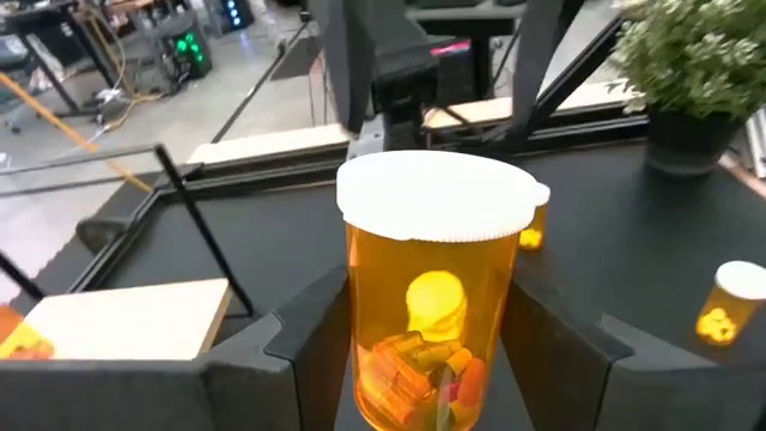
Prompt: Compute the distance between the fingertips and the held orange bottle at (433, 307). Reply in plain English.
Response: The fingertips are 29 mm from the held orange bottle at (433, 307).

